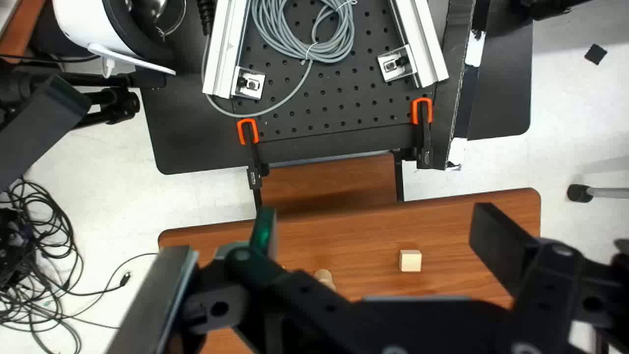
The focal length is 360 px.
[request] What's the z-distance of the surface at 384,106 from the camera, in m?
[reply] 0.547 m.
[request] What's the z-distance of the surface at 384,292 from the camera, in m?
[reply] 0.589 m.
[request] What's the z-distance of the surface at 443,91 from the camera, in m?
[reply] 0.535 m.
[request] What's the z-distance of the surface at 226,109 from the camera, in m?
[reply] 0.559 m.
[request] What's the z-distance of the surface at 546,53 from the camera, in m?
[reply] 1.155 m.
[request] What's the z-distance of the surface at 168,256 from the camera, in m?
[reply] 0.107 m.
